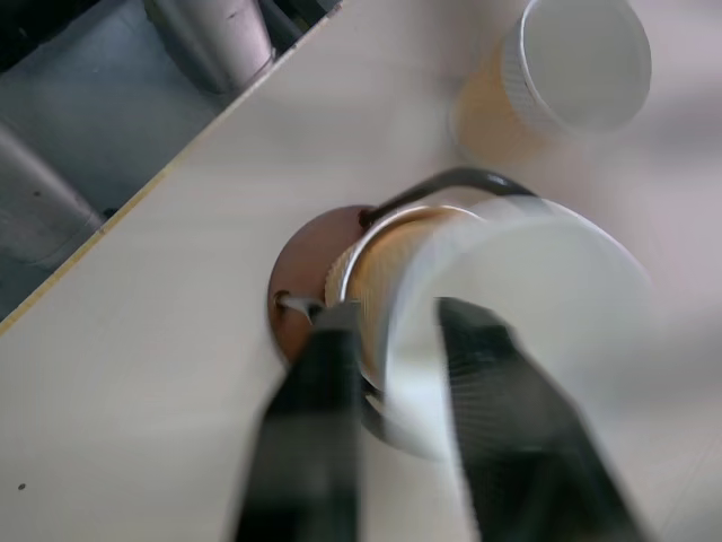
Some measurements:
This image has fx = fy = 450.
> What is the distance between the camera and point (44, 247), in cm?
Point (44, 247) sits about 39.3 centimeters away.
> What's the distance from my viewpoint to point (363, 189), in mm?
251 millimeters.
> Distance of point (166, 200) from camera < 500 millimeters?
yep
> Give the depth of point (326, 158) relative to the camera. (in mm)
About 247 millimeters from the camera.
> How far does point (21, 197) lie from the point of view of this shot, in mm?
About 359 millimeters from the camera.
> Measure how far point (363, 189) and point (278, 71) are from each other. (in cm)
Close to 8.0 centimeters.
